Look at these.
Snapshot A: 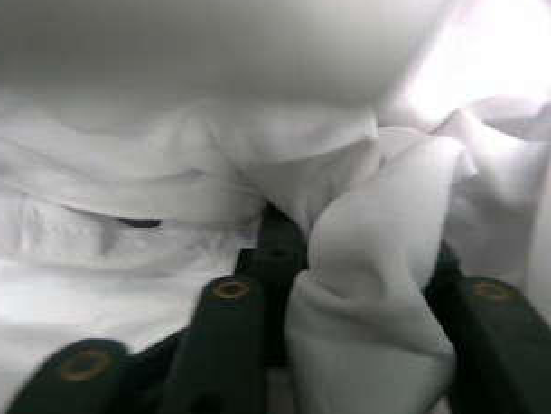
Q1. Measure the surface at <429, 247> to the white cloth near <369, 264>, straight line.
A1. Approximately 1.3 cm

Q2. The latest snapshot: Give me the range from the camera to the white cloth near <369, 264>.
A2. Approximately 7.2 cm

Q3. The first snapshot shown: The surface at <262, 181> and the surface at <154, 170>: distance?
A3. Approximately 3.8 cm

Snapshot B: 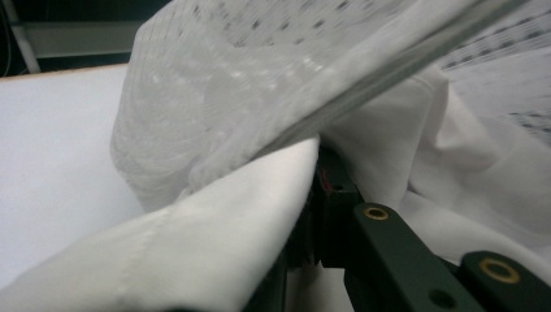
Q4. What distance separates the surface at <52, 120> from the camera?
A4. Approximately 23.1 cm

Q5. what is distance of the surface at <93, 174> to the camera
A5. Approximately 19.1 cm

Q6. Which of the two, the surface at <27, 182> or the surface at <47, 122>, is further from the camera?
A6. The surface at <47, 122>

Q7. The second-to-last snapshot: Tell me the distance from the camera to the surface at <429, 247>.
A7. Approximately 7.4 cm

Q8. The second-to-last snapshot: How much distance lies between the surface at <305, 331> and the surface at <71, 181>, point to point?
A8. Approximately 9.1 cm

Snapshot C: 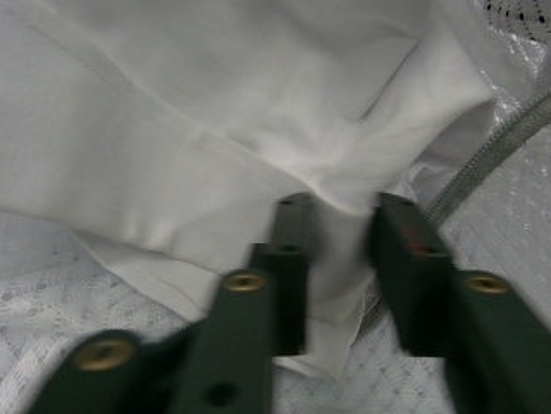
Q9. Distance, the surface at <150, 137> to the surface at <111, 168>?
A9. Approximately 1.7 cm

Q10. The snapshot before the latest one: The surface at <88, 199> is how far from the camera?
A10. Approximately 17.4 cm

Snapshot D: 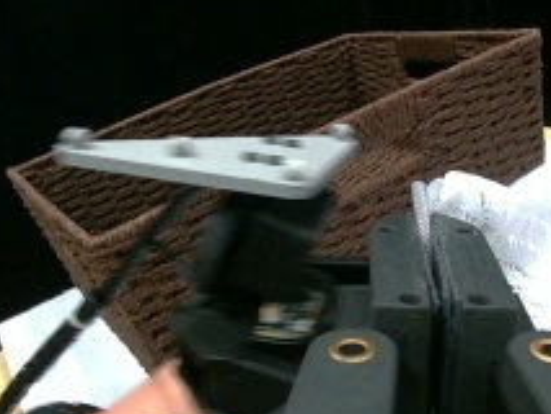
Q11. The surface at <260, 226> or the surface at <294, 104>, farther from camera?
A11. The surface at <294, 104>

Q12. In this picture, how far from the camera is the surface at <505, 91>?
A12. Approximately 43.1 cm

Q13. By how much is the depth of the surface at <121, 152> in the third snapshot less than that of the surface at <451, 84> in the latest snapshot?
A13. 27.2 cm

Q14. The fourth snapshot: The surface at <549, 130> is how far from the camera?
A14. Approximately 53.4 cm

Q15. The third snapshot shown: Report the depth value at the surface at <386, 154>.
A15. Approximately 11.0 cm

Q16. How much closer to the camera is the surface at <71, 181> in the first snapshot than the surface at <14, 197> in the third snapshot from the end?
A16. 4.4 cm

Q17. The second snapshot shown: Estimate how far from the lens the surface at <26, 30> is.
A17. Approximately 116.4 cm

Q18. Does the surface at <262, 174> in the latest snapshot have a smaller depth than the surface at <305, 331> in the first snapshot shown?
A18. No

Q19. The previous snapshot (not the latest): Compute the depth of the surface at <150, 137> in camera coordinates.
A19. Approximately 12.9 cm

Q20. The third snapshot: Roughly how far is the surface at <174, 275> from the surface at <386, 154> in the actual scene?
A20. Approximately 9.0 cm

